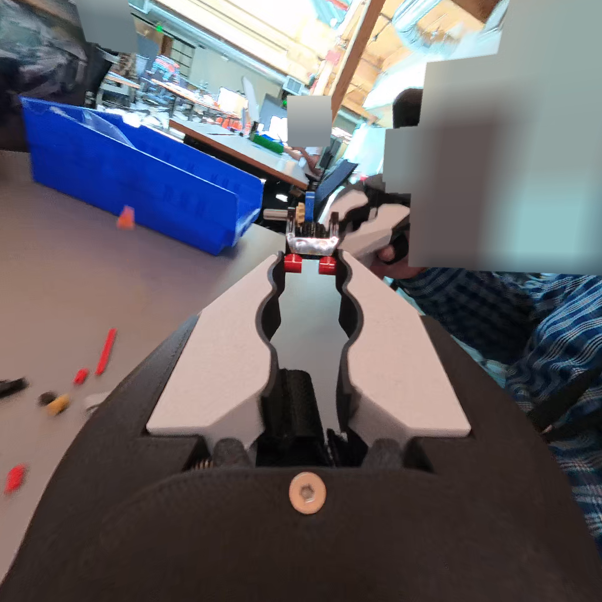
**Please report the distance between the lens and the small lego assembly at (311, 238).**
0.134 metres.

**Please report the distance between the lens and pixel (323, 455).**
0.093 metres.

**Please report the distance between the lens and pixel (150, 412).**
0.068 metres.

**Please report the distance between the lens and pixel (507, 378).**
0.361 metres.

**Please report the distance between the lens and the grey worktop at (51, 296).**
0.261 metres.

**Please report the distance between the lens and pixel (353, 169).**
1.974 metres.

